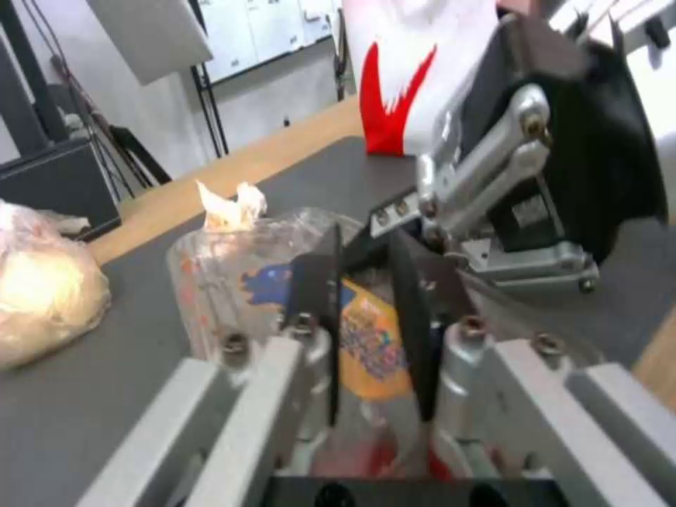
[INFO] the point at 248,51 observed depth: 111 inches
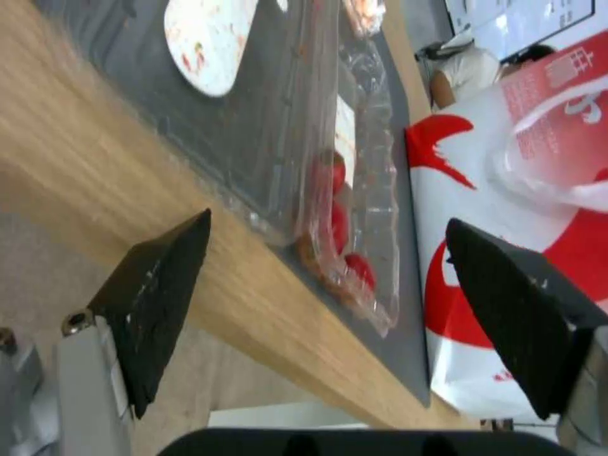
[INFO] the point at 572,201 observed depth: 11 inches
